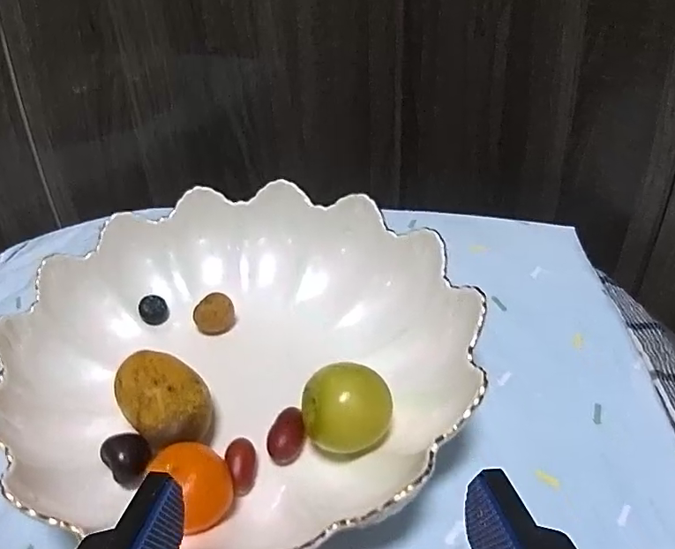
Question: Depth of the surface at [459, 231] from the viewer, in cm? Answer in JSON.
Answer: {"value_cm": 45.5}

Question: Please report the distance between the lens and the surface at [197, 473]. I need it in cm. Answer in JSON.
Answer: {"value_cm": 23.5}

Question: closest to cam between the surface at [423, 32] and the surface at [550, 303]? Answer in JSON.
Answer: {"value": "surface at [550, 303]"}

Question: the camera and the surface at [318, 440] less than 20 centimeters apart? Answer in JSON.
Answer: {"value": false}

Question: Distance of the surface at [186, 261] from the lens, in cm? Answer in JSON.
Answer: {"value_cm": 38.2}

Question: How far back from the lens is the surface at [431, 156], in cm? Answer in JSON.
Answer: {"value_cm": 66.5}

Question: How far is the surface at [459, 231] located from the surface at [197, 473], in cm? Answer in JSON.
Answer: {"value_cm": 30.6}

